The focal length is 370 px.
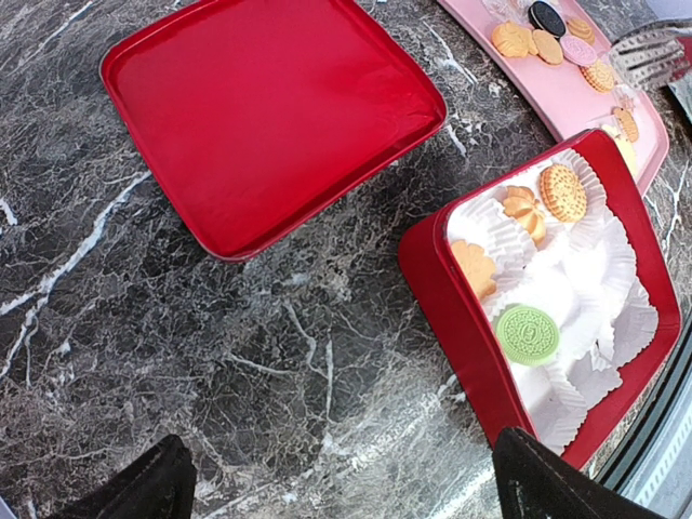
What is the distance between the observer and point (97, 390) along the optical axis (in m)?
0.178

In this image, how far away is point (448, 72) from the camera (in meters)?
0.258

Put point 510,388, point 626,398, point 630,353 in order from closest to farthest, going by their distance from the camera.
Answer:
point 510,388, point 626,398, point 630,353

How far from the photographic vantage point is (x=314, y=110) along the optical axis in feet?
0.745

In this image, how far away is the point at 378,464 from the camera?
0.204 m

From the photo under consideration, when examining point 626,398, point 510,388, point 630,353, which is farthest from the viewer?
point 630,353

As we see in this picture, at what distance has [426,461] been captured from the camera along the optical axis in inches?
8.27

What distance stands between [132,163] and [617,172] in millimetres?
340

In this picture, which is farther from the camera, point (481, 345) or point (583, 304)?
point (583, 304)

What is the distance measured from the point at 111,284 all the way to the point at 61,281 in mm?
37

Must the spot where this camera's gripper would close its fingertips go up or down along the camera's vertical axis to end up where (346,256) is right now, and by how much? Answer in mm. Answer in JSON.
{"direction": "up", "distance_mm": 57}

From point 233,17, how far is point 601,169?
30.0 cm

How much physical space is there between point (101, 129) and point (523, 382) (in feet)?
1.084

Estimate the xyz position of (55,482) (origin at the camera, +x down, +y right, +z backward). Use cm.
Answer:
(14.2, -18.0, -16.0)

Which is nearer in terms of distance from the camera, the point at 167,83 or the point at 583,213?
the point at 167,83

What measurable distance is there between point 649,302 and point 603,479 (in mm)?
165

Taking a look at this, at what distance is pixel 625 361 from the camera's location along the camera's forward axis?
0.730 ft

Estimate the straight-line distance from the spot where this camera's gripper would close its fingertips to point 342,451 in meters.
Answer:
0.124

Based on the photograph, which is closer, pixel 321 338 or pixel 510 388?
pixel 510 388

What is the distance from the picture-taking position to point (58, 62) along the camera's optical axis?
0.647 feet

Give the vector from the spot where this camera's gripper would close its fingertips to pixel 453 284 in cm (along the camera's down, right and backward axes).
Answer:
(-4.2, 5.5, -8.4)

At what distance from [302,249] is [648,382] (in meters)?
0.261

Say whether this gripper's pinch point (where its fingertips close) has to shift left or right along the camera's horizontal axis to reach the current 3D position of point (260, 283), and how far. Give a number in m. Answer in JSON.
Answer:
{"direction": "left", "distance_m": 0.046}

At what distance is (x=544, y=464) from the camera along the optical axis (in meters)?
0.066

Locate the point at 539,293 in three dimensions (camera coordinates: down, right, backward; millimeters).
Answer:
(22, 136, -224)

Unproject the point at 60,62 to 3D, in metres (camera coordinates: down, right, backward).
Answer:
(-0.150, -0.209, -0.198)

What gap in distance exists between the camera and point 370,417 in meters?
0.208
